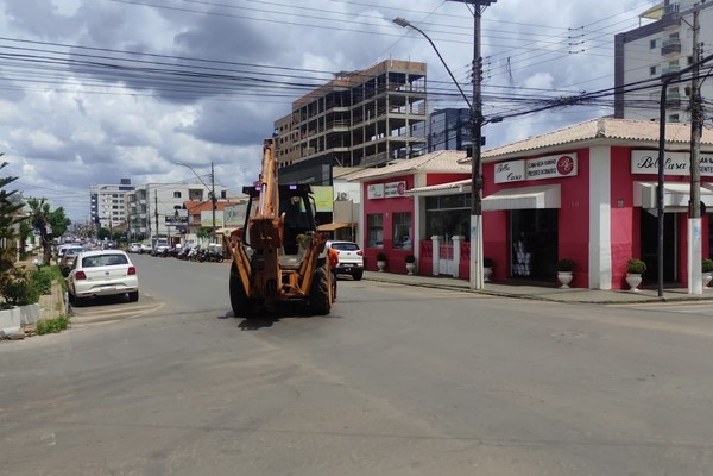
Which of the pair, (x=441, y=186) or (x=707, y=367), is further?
(x=441, y=186)

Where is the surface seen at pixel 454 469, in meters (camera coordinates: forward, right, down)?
(4.67, 0.72, 1.69)

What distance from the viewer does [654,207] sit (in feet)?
66.9

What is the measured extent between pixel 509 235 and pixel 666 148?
21.7 feet

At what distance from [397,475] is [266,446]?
1233mm

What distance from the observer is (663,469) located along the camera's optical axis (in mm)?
4613

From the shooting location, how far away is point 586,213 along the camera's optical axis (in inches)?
848

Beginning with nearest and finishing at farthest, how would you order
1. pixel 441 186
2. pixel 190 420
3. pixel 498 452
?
pixel 498 452
pixel 190 420
pixel 441 186

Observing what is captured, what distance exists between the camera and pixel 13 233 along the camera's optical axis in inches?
535

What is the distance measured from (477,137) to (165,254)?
5869 cm

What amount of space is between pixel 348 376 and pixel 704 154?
781 inches

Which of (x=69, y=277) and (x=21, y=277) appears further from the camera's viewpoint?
(x=69, y=277)

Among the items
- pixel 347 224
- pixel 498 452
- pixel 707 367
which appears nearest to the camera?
pixel 498 452

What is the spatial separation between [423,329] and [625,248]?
485 inches

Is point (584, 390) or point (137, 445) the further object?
point (584, 390)

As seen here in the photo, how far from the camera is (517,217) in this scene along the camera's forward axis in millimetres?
25734

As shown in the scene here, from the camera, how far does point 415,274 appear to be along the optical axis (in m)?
30.9

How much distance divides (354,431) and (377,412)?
0.63 meters

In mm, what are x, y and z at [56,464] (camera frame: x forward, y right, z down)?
(4957, -2334, 1761)

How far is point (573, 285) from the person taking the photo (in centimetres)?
2191

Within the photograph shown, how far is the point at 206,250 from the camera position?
55375 mm

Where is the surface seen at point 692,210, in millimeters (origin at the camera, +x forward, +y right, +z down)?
(19906, 10486, -872)

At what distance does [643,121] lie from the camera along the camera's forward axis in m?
25.5
